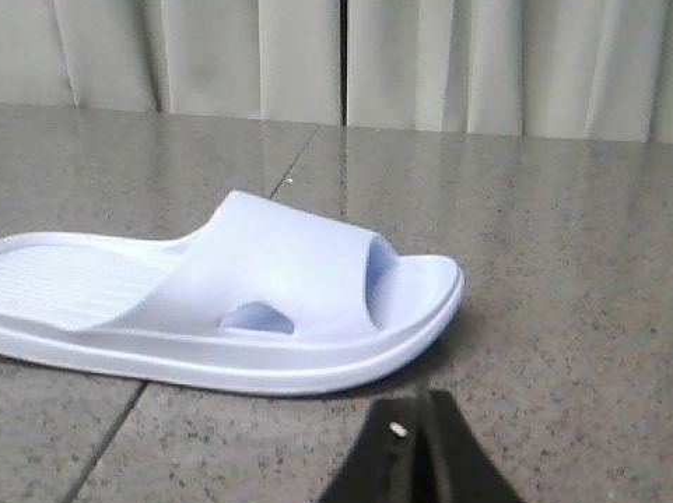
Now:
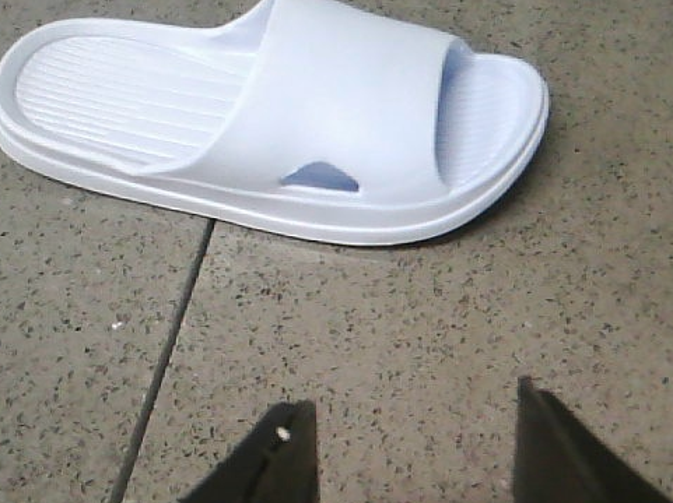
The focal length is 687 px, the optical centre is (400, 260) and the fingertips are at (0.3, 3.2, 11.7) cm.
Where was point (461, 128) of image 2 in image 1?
[389, 302]
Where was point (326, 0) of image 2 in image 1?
[271, 203]
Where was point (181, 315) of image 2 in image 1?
[98, 455]
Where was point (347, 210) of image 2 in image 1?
[282, 351]
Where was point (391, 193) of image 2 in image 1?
[324, 331]
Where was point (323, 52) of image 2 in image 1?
[266, 228]
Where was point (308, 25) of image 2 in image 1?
[254, 213]
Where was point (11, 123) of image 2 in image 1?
out of view
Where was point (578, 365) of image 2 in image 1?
[520, 484]
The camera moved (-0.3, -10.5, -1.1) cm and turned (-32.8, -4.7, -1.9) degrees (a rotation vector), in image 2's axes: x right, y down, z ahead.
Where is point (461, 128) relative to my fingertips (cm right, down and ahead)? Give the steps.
Same point in image 1: (389, 302)
Lens distortion: small
With the camera's turn undone = (389, 302) rotated by (32.8, 4.7, 1.9) degrees = (455, -126)
Disparity in y = -126 - 128 = -254 px
Pixels from centre = -126 - 260 = -386 px
Depth = (focal length * move down - pixels from centre * move ahead) / disparity = (687 * (-10.5) - (-386) * (-1.1)) / (-254) = (-7213.5 - 424.6) / (-254) = -7638.1 / (-254) = 30.1 cm
Right of the camera = (x - centre x) * depth / focal length = (461 - 400) * 30.1 / 687 = 2.7 cm
Down from the camera = (y - centre y) * depth / focal length = (128 - 260) * 30.1 / 687 = -5.8 cm
Offset = (right, down, depth) - fingertips = (2.7, -5.8, 30.1) - (0.3, 3.2, 11.7) = (2.4, -9.0, 18.4) cm
Between the fingers? no
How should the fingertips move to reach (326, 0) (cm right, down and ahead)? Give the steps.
Same point in image 1: (271, 203)
Lens distortion: small
With the camera's turn undone = (271, 203) rotated by (32.8, 4.7, 1.9) degrees = (315, -269)
Disparity in y = -269 - 0 = -269 px
Pixels from centre = -269 - 260 = -529 px
Depth = (focal length * move down - pixels from centre * move ahead) / disparity = (687 * (-10.5) - (-529) * (-1.1)) / (-269) = (-7213.5 - 581.9) / (-269) = -7795.4 / (-269) = 29.0 cm
Right of the camera = (x - centre x) * depth / focal length = (326 - 400) * 29.0 / 687 = -3.1 cm
Down from the camera = (y - centre y) * depth / focal length = (0 - 260) * 29.0 / 687 = -11.0 cm
Offset = (right, down, depth) - fingertips = (-3.1, -11.0, 29.0) - (0.3, 3.2, 11.7) = (-3.4, -14.2, 17.3) cm
Between the fingers? no
